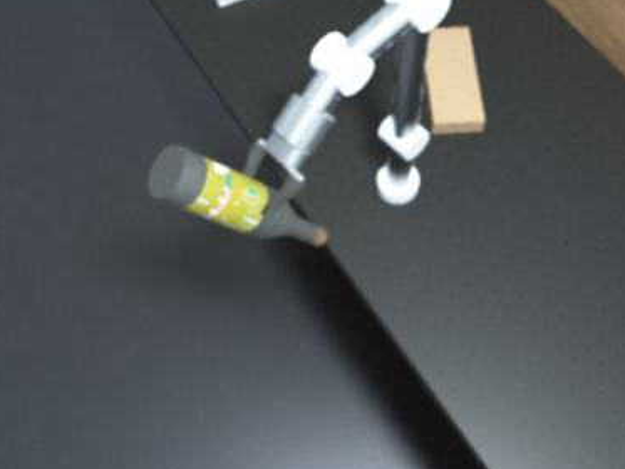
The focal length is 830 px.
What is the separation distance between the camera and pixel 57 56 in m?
2.76

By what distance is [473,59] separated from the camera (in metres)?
1.68

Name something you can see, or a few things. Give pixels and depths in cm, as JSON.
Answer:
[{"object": "box", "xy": [453, 82], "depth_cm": 165.9}, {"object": "bottle", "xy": [225, 196], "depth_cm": 111.3}]

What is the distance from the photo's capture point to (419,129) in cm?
140.9

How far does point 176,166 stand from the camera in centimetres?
107.5

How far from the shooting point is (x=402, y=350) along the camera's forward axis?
1.47 meters

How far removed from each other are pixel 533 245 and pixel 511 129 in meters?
0.26

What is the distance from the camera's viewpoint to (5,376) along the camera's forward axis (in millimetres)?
2285

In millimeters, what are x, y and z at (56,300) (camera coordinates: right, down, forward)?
(-730, 187, 2375)

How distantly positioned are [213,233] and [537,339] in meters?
1.22

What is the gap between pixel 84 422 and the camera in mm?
2224

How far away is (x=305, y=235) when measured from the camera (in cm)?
125.4

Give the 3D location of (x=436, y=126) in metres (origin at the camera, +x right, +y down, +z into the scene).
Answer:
(0.246, -0.215, 1.629)

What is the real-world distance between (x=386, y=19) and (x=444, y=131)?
0.58 meters
